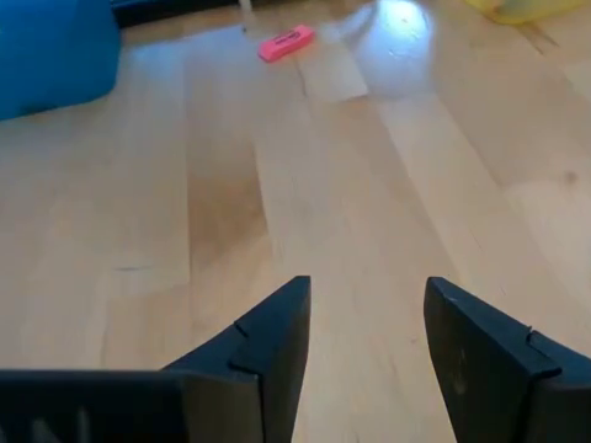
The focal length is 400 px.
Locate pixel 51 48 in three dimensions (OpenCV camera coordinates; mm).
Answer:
(-177, -126, 308)

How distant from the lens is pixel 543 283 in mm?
189

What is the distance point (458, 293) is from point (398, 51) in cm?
28.8

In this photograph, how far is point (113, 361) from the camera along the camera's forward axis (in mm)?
208

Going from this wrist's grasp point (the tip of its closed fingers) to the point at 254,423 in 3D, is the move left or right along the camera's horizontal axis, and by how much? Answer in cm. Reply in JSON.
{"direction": "left", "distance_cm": 2.7}

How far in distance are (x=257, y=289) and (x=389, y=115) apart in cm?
15.6

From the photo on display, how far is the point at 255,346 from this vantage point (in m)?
0.07

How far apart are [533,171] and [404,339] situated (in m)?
0.14

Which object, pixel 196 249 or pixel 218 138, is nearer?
pixel 196 249

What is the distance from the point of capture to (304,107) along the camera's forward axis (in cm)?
30.0

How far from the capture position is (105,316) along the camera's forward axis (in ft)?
0.73

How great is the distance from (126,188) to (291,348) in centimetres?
23.6

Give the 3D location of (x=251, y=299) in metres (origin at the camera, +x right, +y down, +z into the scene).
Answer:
(-0.023, 0.042, 0.214)

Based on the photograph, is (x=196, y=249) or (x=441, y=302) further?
(x=196, y=249)

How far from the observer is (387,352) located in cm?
18.5

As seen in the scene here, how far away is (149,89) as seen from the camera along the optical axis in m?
0.35

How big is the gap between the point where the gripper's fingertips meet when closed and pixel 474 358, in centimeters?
3.9

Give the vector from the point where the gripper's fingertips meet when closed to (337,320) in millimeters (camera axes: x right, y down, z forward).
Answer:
(1, 30, 91)

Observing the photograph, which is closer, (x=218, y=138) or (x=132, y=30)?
(x=218, y=138)

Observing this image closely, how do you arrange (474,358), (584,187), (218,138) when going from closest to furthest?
1. (474,358)
2. (584,187)
3. (218,138)

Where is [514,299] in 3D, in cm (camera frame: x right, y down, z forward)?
(10.8, 3.9, 18.7)

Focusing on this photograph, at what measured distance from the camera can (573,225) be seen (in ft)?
0.67

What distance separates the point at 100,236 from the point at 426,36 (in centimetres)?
29.6

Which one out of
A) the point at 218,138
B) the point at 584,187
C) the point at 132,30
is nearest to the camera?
the point at 584,187

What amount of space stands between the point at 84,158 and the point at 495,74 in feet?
1.03

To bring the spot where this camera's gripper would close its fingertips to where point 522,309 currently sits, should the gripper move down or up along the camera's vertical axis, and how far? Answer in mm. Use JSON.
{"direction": "down", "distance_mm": 23}

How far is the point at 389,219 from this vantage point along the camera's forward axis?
0.23m
